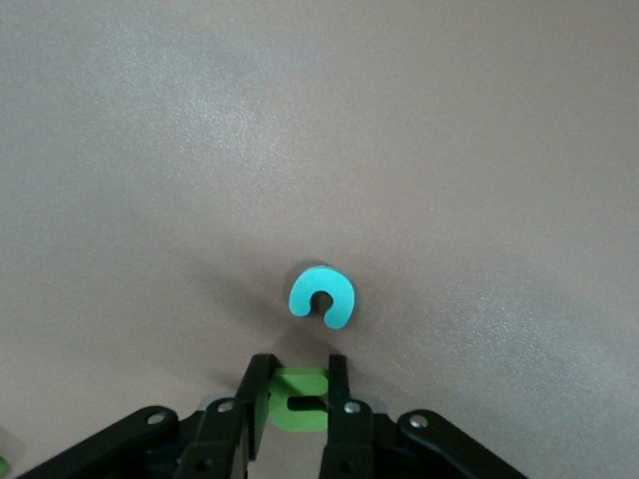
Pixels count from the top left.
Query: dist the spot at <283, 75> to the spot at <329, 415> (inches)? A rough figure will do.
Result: About 5 inches.
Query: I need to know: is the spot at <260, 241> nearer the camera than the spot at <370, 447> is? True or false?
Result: false
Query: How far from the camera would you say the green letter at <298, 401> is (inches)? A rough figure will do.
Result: Somewhere near 6 inches.
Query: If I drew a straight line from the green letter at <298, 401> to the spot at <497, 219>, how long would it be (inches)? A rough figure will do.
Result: Around 4 inches, point to point.
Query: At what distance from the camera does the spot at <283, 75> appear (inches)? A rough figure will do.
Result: Estimated at 6 inches.
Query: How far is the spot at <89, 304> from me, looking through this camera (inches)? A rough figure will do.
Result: About 6 inches from the camera.
